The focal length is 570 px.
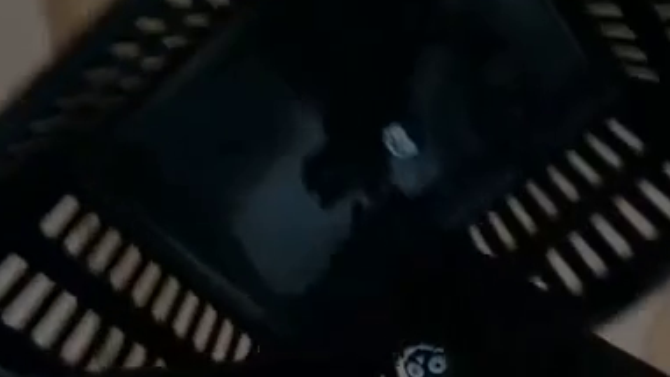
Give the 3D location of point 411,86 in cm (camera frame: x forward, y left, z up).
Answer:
(14.5, -2.0, 2.6)

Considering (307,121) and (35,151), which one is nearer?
(35,151)

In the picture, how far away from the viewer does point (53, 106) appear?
10.1 centimetres

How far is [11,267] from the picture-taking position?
12.8cm

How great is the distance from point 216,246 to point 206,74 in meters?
0.047

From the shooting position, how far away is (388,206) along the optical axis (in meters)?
0.158

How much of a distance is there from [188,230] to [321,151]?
4.2 cm

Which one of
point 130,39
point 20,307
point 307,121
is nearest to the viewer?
point 130,39

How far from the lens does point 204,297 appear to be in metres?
0.162

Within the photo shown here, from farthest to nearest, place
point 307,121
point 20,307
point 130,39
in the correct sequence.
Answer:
1. point 307,121
2. point 20,307
3. point 130,39

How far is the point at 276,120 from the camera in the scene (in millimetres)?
147

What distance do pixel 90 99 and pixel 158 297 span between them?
0.192ft

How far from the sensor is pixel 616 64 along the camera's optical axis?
0.142 m

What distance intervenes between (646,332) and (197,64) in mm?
171

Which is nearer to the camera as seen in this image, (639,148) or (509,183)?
(639,148)

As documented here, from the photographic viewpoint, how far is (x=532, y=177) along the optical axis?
0.514ft

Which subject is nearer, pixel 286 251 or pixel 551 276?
pixel 551 276

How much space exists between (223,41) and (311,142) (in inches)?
1.31

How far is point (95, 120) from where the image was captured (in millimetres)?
135

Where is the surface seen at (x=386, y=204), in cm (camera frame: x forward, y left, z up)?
(15.7, -1.5, -0.4)

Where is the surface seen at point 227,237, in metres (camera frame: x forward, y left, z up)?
(0.159, 0.029, -0.013)

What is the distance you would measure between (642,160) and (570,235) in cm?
2.6

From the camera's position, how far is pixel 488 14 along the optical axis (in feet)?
0.459
